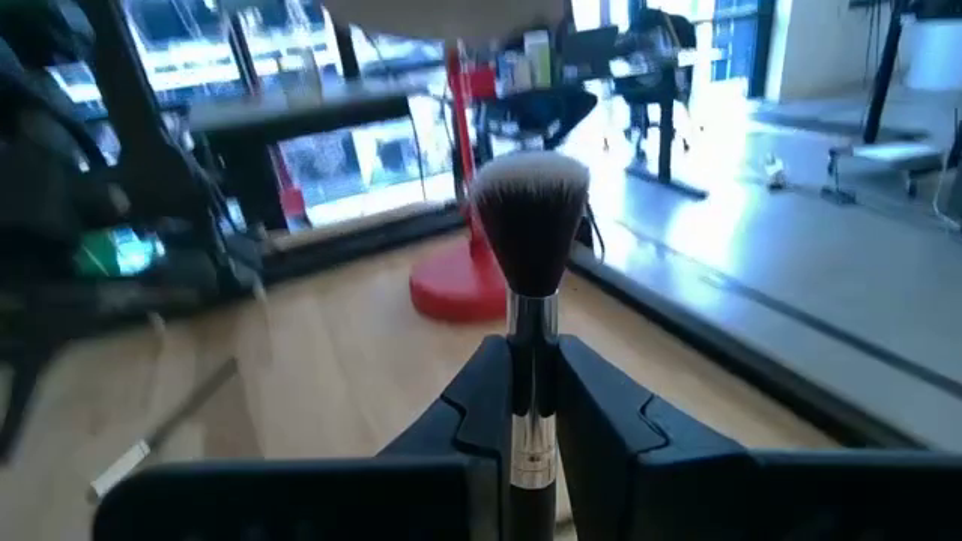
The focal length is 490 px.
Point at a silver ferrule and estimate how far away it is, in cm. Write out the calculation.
Location: (532, 310)
Edge pixels: (532, 298), (532, 489)
Apparent size = 489 - 298 = 191 px
Physical size ~ 4.1 cm
Distance = focal length * physical size / apparent size = 490 * 4.1 / 191 = 10.5 cm
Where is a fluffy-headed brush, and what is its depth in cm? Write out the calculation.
Location: (529, 187)
Edge pixels: (472, 200), (573, 235)
Apparent size = sqrt((573 - 472)**2 + (235 - 200)**2) = 107 px
Physical size ~ 2.1 cm
Distance = focal length * physical size / apparent size = 490 * 2.1 / 107 = 9.6 cm
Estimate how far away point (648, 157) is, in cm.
358.7
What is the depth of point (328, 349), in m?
0.447
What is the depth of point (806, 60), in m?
4.203
